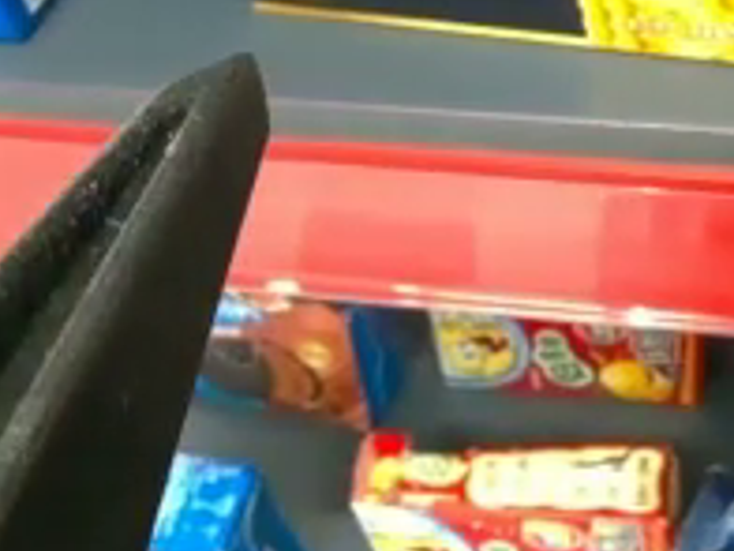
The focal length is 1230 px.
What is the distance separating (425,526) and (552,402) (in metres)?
0.116

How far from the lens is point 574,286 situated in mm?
269

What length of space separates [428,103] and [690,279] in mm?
69

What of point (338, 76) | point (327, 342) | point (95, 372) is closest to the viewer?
point (95, 372)

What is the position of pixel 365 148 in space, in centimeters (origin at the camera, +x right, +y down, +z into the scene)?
(0.0, -2.8, 27.4)

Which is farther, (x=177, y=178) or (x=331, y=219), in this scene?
(x=331, y=219)

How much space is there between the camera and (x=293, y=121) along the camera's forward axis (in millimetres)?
282

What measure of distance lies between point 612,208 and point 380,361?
1.278ft

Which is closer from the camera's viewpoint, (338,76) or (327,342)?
(338,76)

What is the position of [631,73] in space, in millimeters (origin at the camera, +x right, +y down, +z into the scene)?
(58, -44, 265)

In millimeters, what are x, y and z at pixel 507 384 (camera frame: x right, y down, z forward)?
(74, 57, 651)

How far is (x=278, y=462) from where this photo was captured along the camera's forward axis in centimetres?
65.1

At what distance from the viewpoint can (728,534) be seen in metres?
0.437

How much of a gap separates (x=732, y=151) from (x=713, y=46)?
25mm

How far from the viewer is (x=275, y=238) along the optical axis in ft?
0.952

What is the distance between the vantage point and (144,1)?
31.1cm

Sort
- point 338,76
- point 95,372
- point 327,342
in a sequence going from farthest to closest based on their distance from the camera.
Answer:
point 327,342
point 338,76
point 95,372

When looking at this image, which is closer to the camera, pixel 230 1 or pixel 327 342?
pixel 230 1

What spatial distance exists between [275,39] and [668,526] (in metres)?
0.314

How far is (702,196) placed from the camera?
0.823ft

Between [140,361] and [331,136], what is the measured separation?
7.20 inches

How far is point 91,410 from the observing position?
9.3cm

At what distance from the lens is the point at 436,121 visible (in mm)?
270
